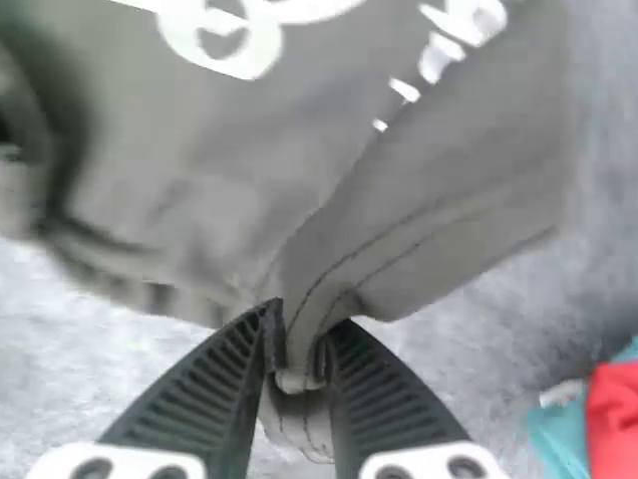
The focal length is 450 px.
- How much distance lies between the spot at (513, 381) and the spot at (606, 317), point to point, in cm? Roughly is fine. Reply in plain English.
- Straight-line distance, the spot at (513, 381) to the spot at (606, 317): 5 centimeters.
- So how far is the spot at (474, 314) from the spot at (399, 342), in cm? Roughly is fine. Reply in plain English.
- The straight-line distance between the spot at (474, 314) and the spot at (399, 342) is 4 centimeters.
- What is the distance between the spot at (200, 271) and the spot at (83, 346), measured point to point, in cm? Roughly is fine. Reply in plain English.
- The distance from the spot at (200, 271) to the spot at (83, 346) is 8 centimeters.
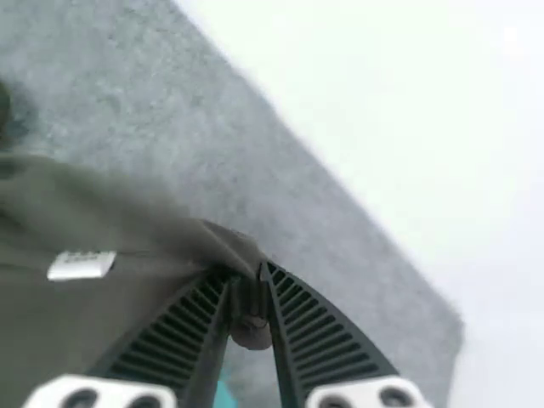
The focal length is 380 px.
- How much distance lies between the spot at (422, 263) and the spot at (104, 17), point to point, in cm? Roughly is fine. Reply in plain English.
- Straight-line distance, the spot at (422, 263) to the spot at (104, 17): 38 centimeters.
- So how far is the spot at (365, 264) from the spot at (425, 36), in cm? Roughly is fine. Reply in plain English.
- The straight-line distance between the spot at (365, 264) and the spot at (425, 36) is 21 centimeters.
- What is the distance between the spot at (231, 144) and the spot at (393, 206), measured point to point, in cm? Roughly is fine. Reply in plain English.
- The distance from the spot at (231, 144) to the spot at (393, 206) is 18 centimeters.
